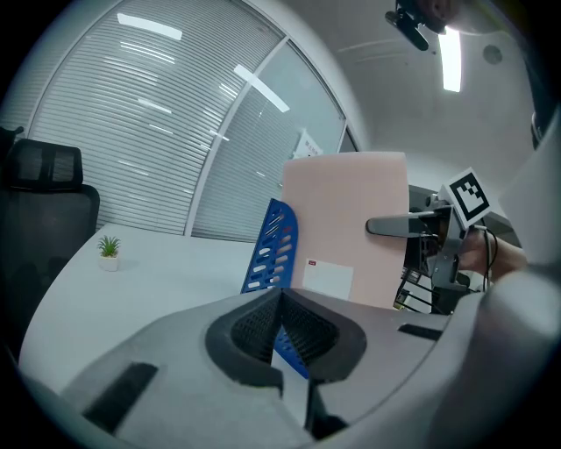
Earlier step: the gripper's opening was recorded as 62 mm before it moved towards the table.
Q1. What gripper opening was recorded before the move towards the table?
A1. 62 mm

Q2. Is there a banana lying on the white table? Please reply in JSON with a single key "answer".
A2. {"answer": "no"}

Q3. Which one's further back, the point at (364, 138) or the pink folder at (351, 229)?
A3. point at (364, 138)

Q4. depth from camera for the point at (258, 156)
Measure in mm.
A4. 787

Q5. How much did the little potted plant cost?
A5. Can't tell from the photo.

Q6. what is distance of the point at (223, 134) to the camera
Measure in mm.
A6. 594

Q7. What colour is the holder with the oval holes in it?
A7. The holder with the oval holes is blue.

